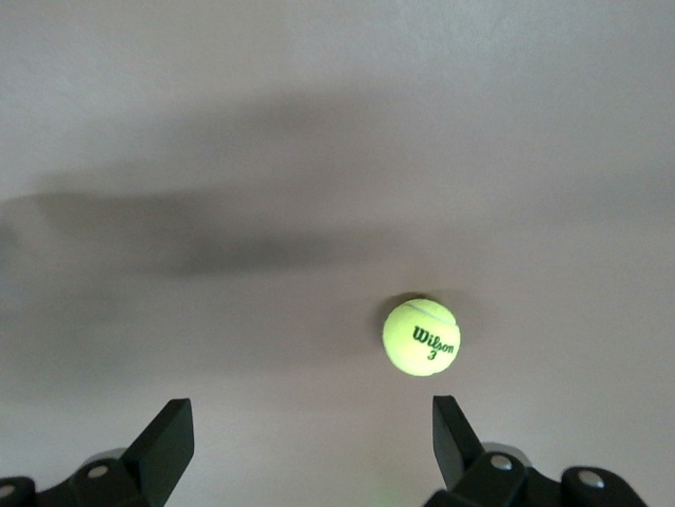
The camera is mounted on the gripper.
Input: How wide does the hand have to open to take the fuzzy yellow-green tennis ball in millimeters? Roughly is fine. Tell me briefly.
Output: 67 millimeters or so.
